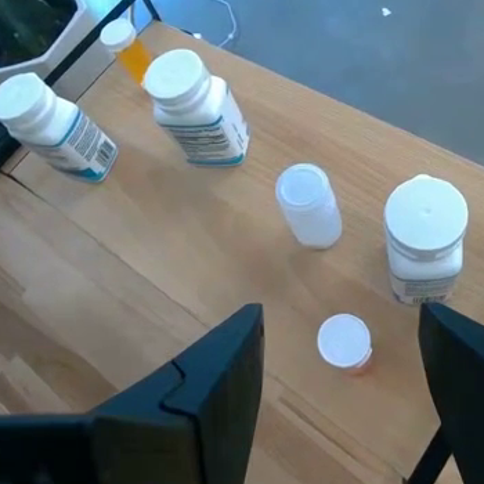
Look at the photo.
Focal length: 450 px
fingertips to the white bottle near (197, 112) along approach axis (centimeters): 20.4
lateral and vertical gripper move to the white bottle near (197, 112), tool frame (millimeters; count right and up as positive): [-83, 34]
